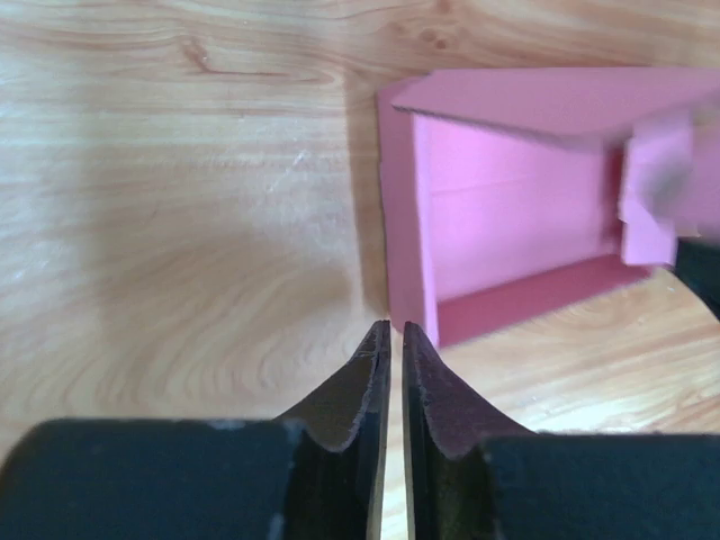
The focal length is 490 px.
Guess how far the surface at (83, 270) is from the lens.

Roughly 13.0 centimeters from the viewpoint.

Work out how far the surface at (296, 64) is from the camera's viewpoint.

Estimated at 13.8 centimeters.

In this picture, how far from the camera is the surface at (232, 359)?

About 15.4 centimeters.

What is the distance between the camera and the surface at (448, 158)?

I'd say 16.8 centimeters.

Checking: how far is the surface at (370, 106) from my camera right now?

It's about 15.1 centimeters away.

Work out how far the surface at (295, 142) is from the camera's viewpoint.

Maybe 14.4 centimeters.

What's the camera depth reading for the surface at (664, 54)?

It's roughly 20.4 centimeters from the lens.

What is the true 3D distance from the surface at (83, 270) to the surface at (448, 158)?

It comes to 11.5 centimeters.

